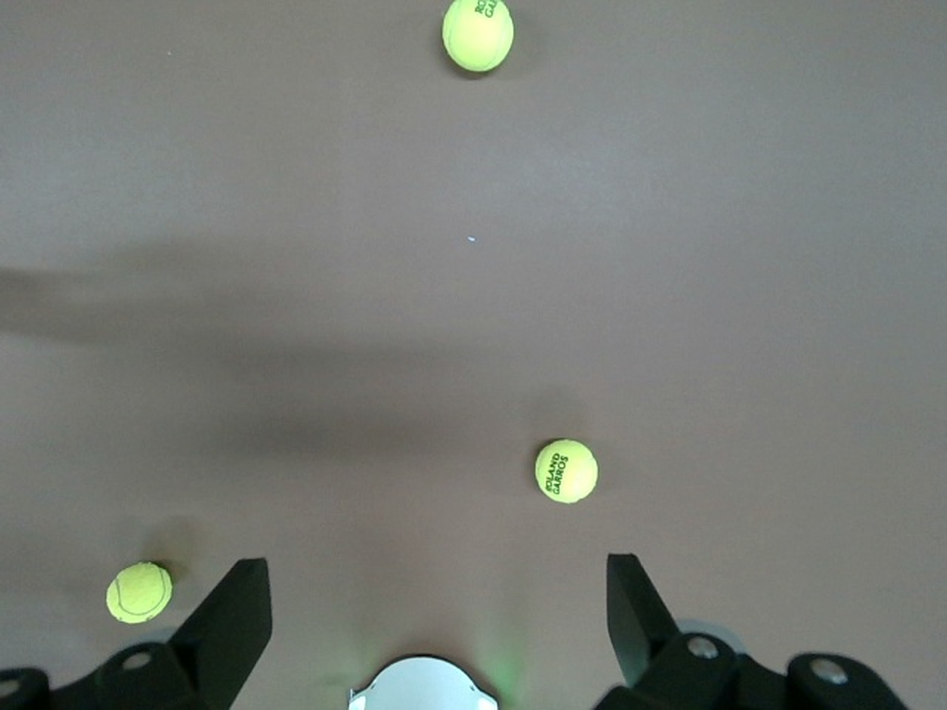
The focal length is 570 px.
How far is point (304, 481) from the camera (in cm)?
67.6
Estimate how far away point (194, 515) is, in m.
0.684
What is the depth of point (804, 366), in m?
0.651
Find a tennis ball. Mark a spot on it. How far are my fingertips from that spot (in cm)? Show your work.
Where the fingertips would meet: pixel (439, 565), depth ≈ 16.4 cm
Tennis ball: pixel (478, 25), depth ≈ 53.0 cm
Forward = object depth - fingertip depth = 53.0 - 16.4 = 36.6 cm
Right of the fingertips ≈ 1.2 cm
Down from the fingertips ≈ -36.9 cm
Distance = √(forward² + right² + down²) = √(36.6² + 1.2² + (-36.9)²) = 52.0 cm
